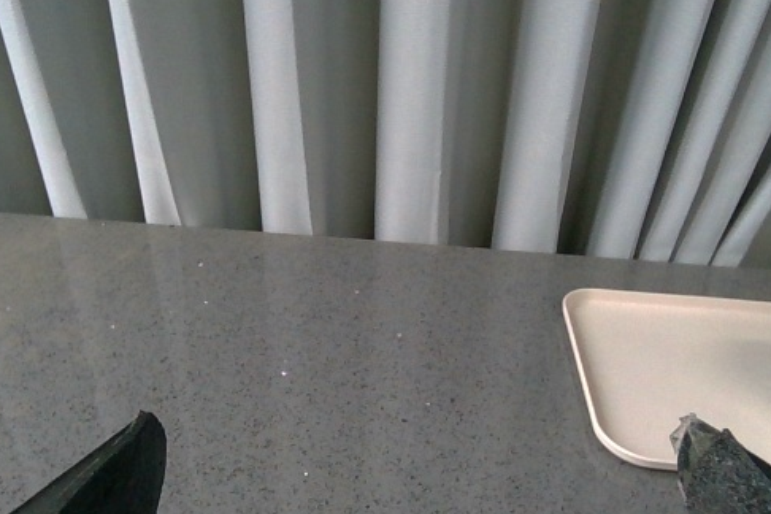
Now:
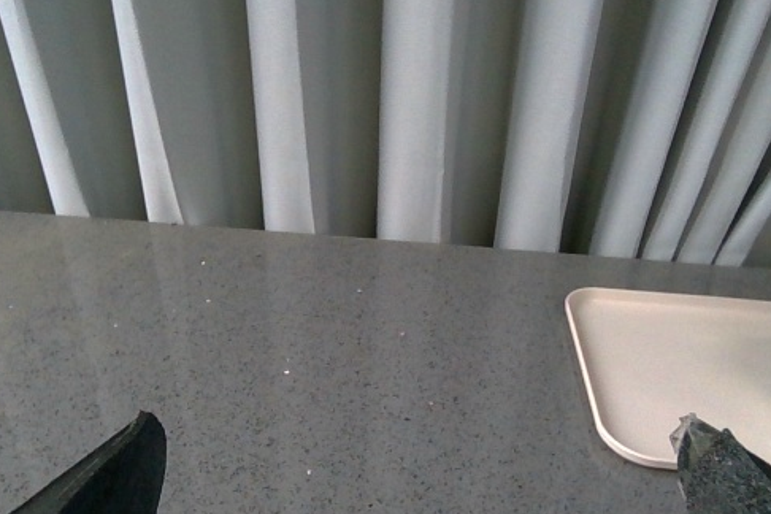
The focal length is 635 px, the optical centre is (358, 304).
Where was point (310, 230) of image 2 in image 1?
[307, 232]
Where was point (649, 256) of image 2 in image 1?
[646, 256]
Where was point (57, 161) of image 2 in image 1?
[55, 162]
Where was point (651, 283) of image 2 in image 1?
[648, 283]
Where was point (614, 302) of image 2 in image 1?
[612, 303]
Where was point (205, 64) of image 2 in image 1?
[202, 65]
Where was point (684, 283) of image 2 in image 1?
[681, 283]
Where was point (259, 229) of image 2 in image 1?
[257, 230]
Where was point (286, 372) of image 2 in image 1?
[283, 373]
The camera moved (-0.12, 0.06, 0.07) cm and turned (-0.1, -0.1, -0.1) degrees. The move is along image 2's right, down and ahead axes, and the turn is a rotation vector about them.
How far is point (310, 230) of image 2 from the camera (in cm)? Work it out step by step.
Same point in image 1: (307, 232)
Lens distortion: small
Without the rotation = (307, 232) rotated by (0.1, 0.1, 0.1) degrees = (308, 231)
Shift in x = 308 - 310 = -2 px, too small to triangulate
Estimated depth: about 70.7 cm
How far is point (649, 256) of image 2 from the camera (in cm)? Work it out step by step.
Same point in image 1: (646, 256)
Lens distortion: small
Without the rotation = (646, 256) rotated by (0.1, 0.1, 0.1) degrees = (647, 255)
Shift in x = 647 - 649 = -2 px, too small to triangulate
Estimated depth: about 67.5 cm
